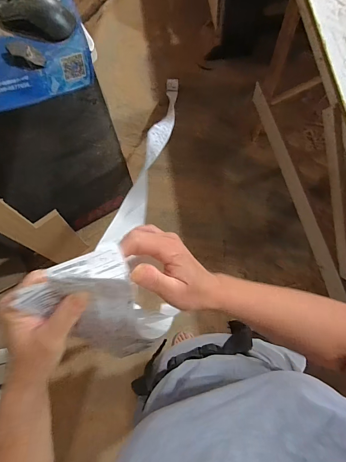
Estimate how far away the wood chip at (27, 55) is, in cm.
44.4
